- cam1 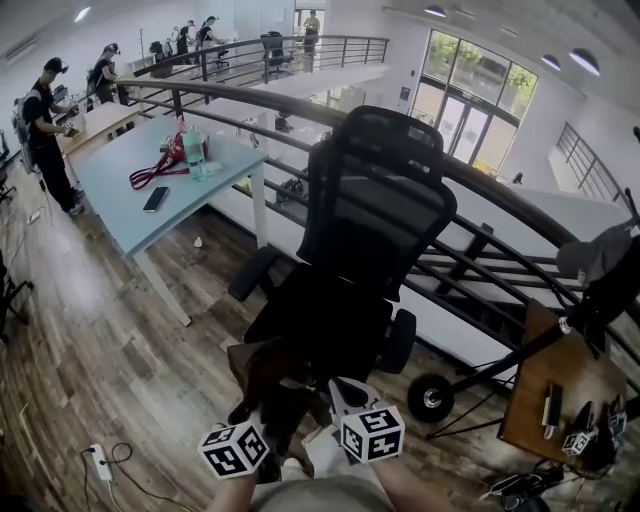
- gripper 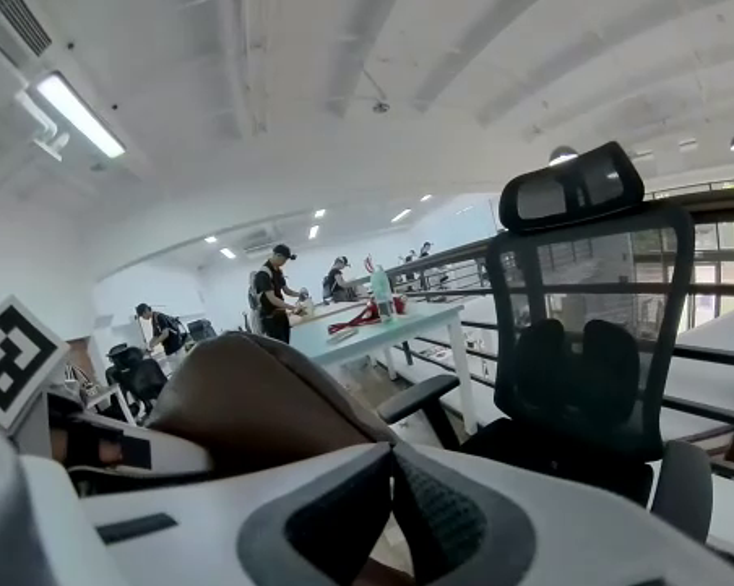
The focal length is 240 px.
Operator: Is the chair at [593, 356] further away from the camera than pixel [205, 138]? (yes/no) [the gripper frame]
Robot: no
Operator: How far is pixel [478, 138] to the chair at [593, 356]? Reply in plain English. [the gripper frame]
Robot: The distance of pixel [478, 138] from the chair at [593, 356] is about 477 centimeters.
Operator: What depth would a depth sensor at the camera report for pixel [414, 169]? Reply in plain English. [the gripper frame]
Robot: Looking through the camera, pixel [414, 169] is about 367 centimeters away.
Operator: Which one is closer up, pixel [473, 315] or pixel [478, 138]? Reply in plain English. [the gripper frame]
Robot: Between pixel [473, 315] and pixel [478, 138], the lens is nearest to pixel [473, 315].
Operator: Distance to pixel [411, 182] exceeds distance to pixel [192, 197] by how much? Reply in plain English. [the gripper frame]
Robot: Subtracting the depth of pixel [192, 197] from that of pixel [411, 182] gives 92 centimeters.
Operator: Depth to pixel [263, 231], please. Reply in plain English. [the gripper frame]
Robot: The depth of pixel [263, 231] is 494 centimeters.
